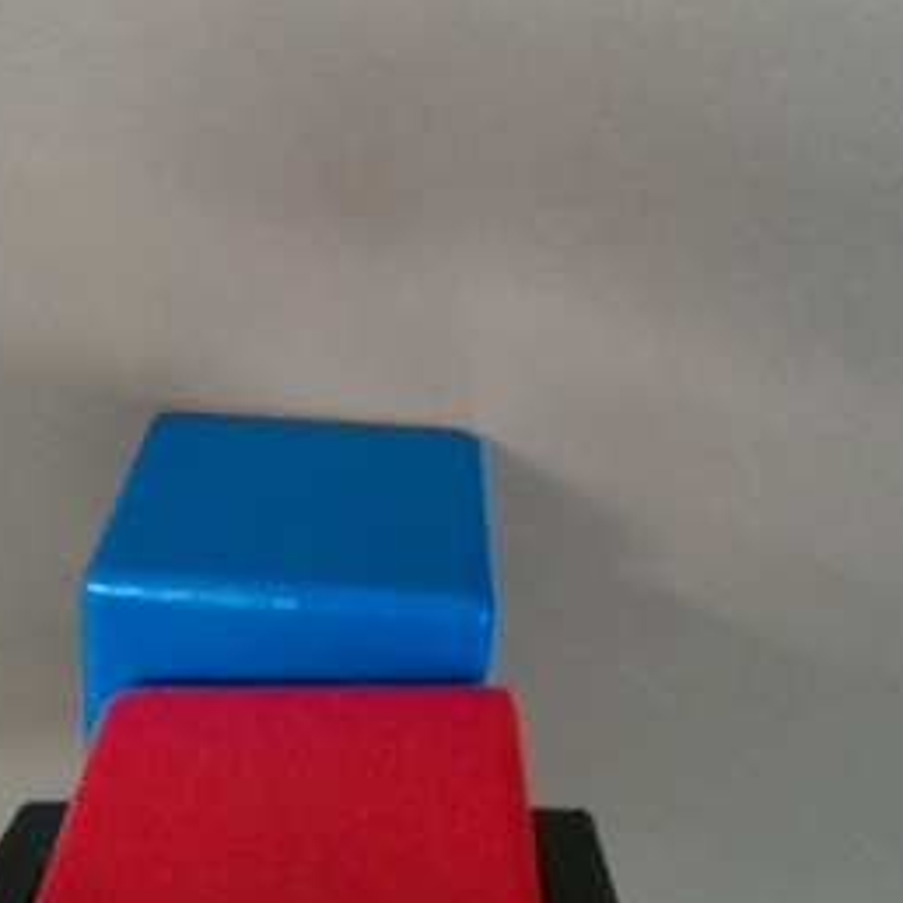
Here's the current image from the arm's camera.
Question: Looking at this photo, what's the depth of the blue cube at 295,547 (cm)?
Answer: 17.1 cm.

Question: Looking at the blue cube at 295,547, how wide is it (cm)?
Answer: 5.1 cm.

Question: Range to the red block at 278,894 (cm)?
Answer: 12.9 cm.

